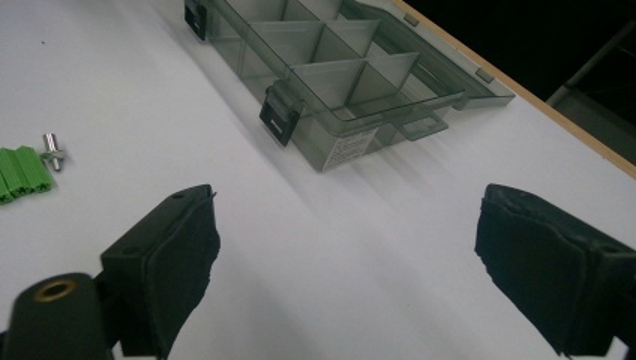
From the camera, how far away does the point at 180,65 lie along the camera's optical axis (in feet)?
0.735

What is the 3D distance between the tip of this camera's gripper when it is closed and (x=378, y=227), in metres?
0.078

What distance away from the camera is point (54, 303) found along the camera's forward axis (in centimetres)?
5.4

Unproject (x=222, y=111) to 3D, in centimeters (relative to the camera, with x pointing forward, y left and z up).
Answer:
(20.6, 6.0, 4.3)

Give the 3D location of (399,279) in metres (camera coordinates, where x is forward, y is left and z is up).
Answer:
(0.165, -0.042, -0.051)

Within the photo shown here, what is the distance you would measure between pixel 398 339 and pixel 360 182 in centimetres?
9.1

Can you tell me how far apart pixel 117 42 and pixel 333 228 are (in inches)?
7.56

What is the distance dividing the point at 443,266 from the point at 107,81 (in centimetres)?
22.2

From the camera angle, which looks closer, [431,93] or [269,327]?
[269,327]

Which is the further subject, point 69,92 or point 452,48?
point 452,48

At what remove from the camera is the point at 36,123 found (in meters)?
0.160

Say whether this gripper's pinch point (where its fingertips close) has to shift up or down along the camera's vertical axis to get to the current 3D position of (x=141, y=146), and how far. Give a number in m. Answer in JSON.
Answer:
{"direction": "up", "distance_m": 0.024}

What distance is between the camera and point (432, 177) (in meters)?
0.227

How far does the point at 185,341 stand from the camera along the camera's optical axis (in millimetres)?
120

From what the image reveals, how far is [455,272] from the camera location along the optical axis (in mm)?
179

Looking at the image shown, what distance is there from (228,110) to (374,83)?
0.098 m

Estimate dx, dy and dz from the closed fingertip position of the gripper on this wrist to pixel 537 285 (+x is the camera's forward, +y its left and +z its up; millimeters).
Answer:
(-43, -39, -16)

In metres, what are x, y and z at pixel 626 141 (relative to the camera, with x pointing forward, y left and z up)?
(1.308, -1.245, 0.154)

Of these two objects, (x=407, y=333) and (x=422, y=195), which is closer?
(x=407, y=333)

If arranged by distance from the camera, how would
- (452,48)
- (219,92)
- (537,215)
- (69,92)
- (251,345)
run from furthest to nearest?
(452,48), (219,92), (69,92), (251,345), (537,215)

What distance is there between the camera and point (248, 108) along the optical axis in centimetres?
21.6

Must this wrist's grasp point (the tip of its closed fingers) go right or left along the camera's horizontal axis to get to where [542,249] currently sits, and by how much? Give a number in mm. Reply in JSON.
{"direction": "right", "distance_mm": 38}

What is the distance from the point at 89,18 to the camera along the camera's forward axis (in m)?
0.226

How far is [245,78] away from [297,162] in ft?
0.254

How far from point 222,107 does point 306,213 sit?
91mm

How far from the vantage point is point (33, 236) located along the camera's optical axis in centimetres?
12.7

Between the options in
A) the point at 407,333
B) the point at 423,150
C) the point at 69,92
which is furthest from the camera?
the point at 423,150
